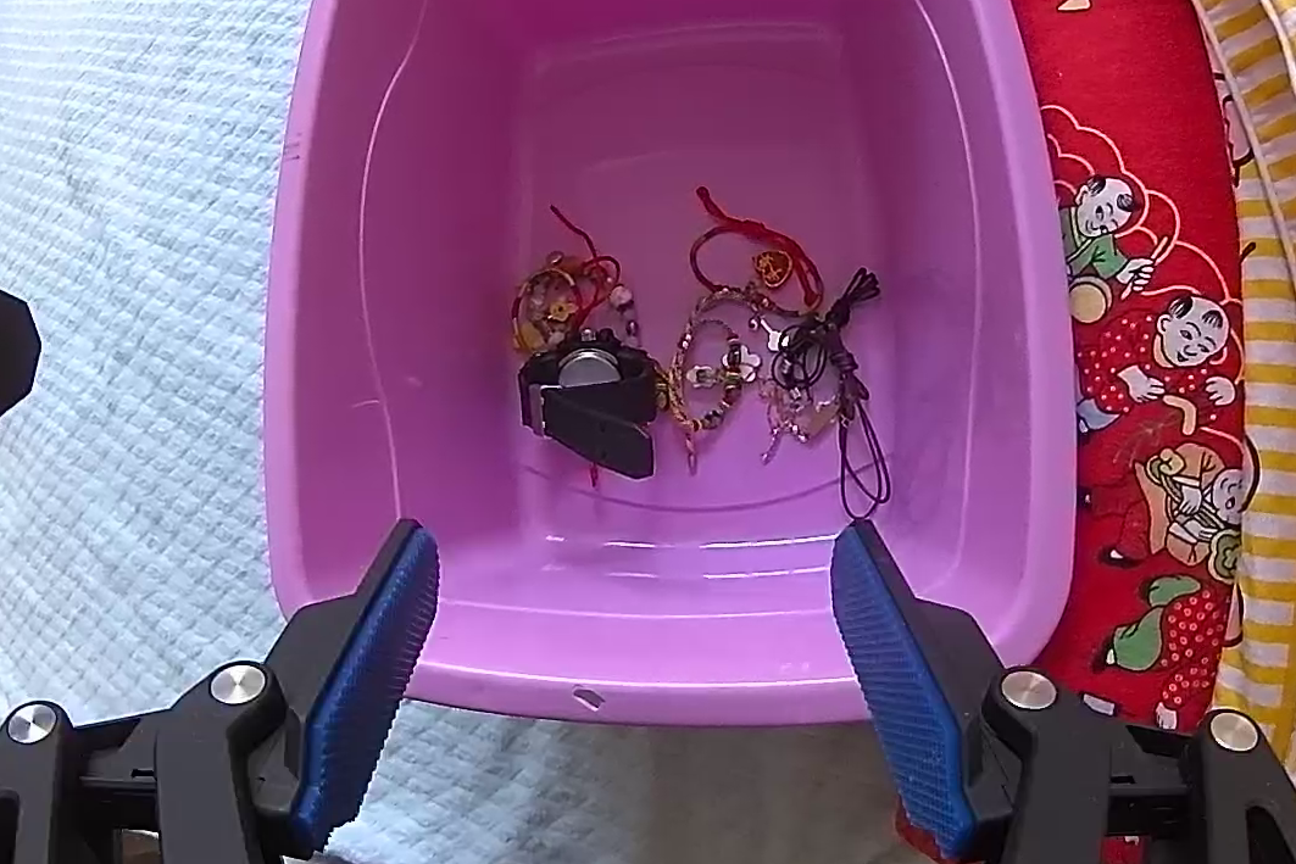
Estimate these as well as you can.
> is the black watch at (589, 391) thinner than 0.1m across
Yes
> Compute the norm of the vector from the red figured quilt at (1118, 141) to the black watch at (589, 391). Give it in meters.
Straight line: 0.243m.
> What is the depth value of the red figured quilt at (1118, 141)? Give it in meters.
About 0.186m from the camera.
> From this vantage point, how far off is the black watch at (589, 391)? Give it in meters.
The depth is 0.343m.
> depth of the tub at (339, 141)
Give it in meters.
Roughly 0.263m.
